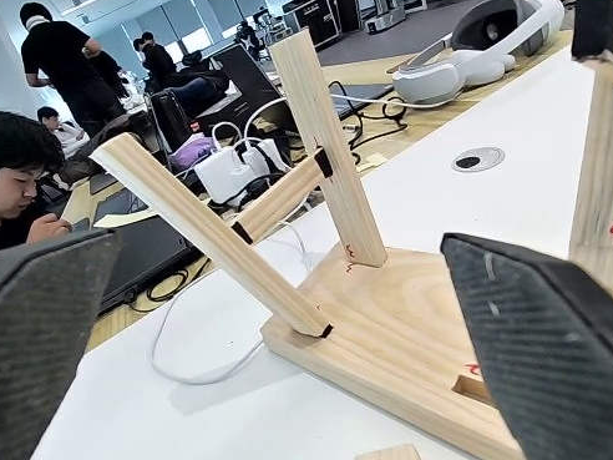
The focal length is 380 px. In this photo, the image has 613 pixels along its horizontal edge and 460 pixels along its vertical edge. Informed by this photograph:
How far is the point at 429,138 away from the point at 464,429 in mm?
484

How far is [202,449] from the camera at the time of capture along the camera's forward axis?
0.311 meters

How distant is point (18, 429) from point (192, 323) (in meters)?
0.425

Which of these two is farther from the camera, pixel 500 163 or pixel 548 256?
pixel 500 163

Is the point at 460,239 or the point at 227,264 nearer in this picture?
the point at 460,239

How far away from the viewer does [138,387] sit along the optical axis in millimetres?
403

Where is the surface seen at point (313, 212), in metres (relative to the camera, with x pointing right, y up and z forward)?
(0.010, 0.027, 0.574)

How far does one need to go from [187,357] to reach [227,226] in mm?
229

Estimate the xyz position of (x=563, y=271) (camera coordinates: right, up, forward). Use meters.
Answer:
(0.042, -0.007, 0.066)

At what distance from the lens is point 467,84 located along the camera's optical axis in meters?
0.696

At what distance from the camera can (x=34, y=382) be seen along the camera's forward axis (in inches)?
2.37

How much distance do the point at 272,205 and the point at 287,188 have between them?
0.063ft

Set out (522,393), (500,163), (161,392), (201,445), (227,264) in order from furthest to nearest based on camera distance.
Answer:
1. (500,163)
2. (161,392)
3. (201,445)
4. (227,264)
5. (522,393)

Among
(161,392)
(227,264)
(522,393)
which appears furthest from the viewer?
(161,392)

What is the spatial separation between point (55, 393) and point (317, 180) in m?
0.260

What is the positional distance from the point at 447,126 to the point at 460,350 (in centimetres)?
46.0

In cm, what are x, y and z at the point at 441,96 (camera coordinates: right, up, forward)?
(23.5, 23.3, 68.0)

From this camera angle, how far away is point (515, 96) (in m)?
0.615

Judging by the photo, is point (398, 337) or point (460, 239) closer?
point (460, 239)

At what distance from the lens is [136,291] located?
1.916 ft

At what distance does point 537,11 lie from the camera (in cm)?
65.5

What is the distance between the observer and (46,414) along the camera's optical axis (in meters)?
0.064

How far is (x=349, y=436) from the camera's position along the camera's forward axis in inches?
10.70
